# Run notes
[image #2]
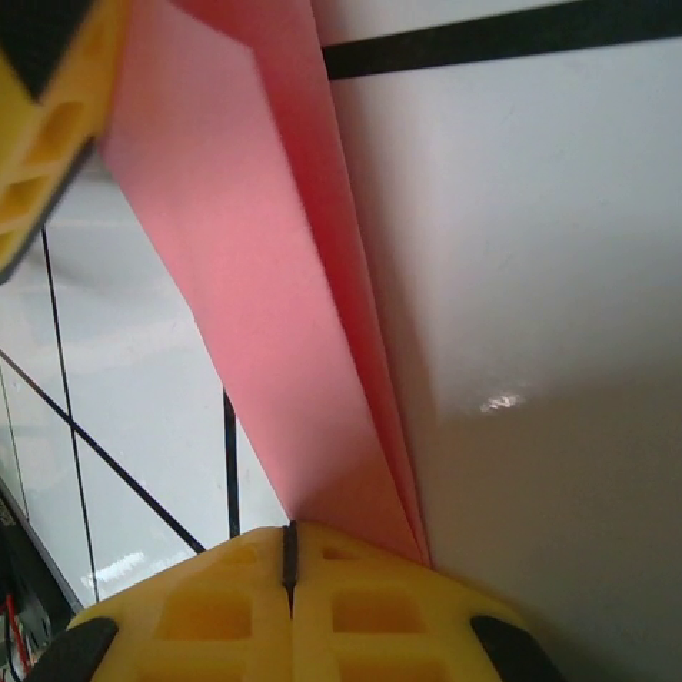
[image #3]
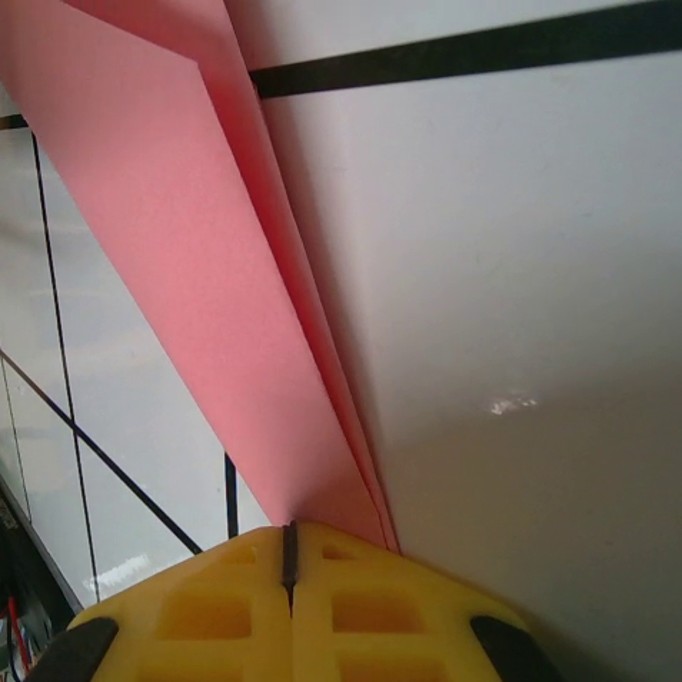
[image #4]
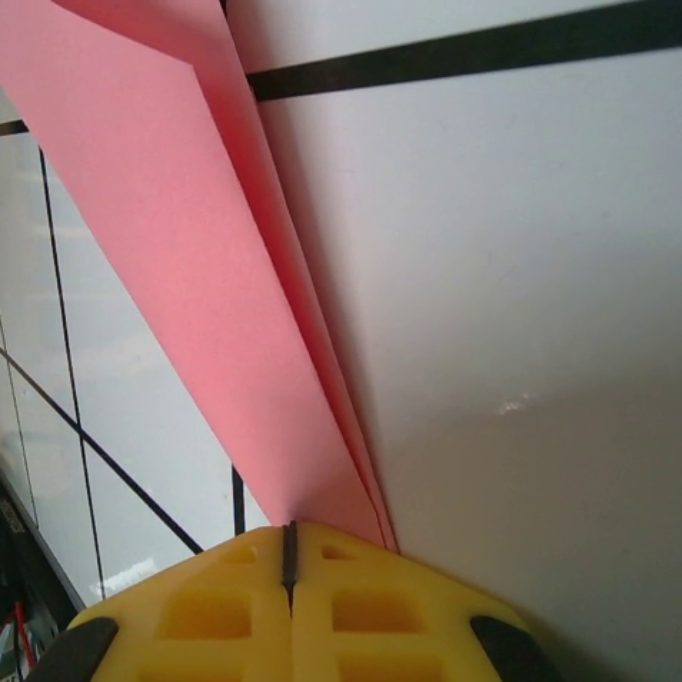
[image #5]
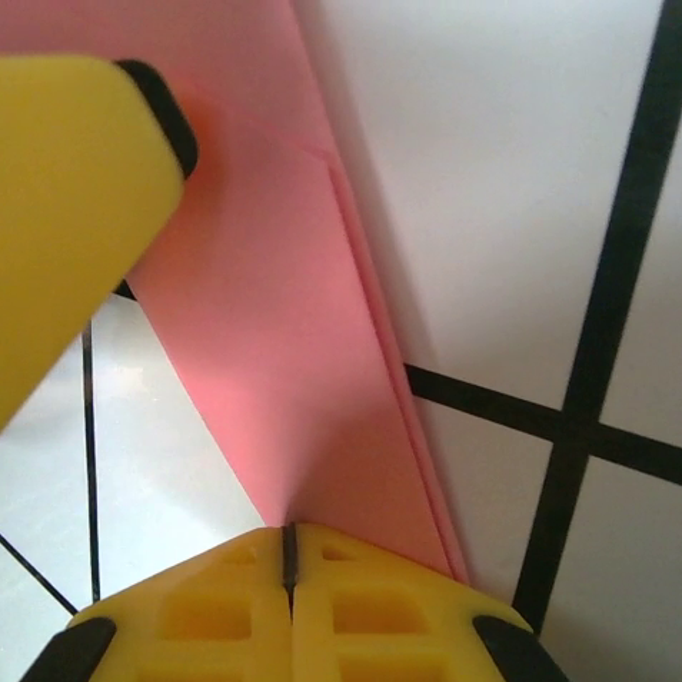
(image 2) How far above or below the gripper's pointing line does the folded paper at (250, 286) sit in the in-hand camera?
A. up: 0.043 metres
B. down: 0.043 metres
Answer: A
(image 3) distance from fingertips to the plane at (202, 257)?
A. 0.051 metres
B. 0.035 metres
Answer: A
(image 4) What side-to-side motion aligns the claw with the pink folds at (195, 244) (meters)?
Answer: left: 0.016 metres
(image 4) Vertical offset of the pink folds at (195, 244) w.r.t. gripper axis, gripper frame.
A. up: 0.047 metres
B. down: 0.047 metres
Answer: A
